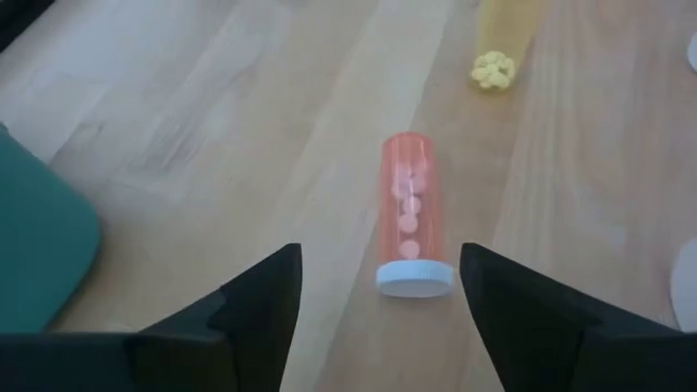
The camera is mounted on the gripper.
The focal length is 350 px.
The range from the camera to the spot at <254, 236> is 156 millimetres.
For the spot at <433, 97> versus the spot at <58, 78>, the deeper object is the spot at <58, 78>.
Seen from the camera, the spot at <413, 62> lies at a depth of 190 millimetres.
